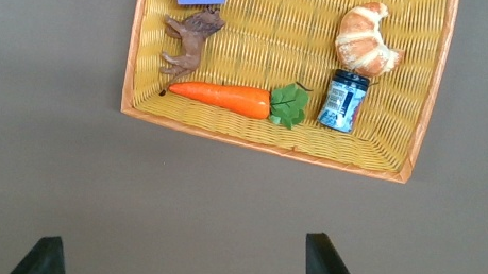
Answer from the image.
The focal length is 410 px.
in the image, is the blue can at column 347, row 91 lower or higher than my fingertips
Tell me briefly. In the image, the blue can at column 347, row 91 appears higher than the fingertips.
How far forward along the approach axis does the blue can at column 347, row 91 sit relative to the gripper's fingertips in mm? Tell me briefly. The blue can at column 347, row 91: 378 mm.
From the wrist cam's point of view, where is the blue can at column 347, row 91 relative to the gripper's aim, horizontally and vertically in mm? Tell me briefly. Approximately 189 mm right and 15 mm up.
